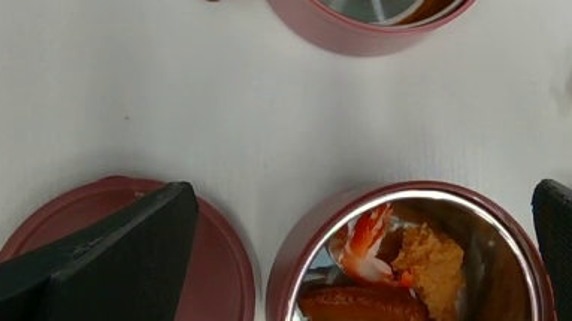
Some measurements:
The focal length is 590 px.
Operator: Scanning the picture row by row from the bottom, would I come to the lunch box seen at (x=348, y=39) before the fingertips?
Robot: No.
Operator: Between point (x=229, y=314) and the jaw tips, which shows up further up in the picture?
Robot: In the picture, the jaw tips appear further up.
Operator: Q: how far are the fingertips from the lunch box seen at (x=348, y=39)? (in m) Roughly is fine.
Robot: That's about 0.21 m.
